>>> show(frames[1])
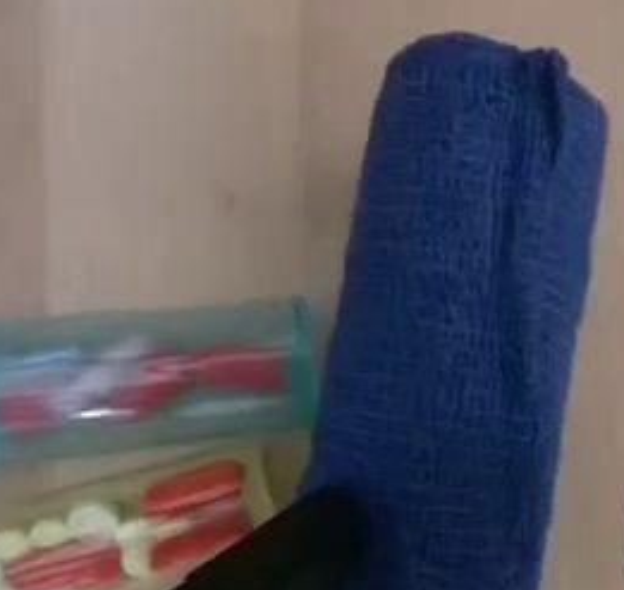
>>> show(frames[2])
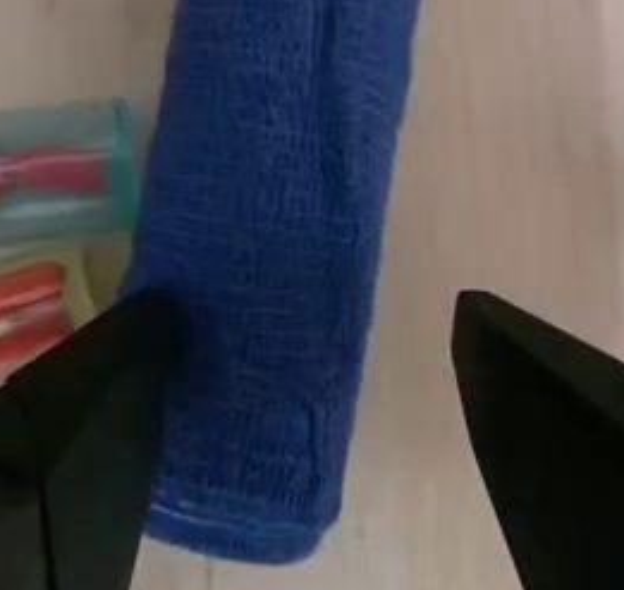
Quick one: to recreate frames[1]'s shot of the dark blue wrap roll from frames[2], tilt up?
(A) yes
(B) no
A
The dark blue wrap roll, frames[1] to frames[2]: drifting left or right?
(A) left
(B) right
A
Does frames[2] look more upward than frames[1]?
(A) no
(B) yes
A
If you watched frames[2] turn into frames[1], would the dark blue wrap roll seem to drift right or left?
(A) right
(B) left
A
